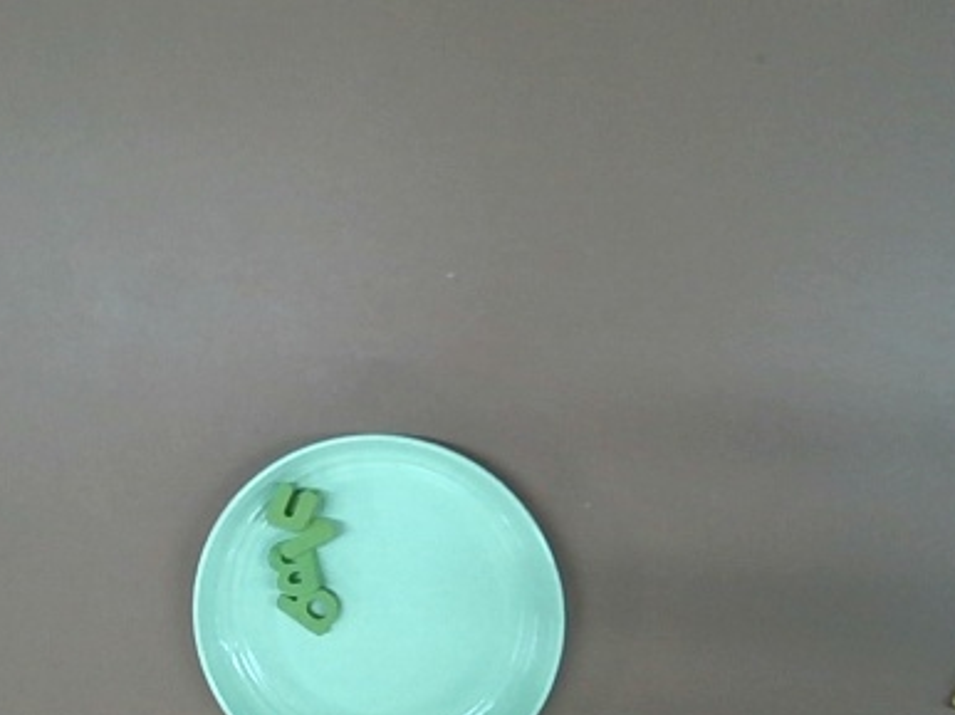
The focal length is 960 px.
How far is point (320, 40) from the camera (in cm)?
50.5
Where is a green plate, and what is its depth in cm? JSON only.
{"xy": [431, 676], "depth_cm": 53.8}
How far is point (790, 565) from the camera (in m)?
0.513
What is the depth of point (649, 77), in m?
0.490
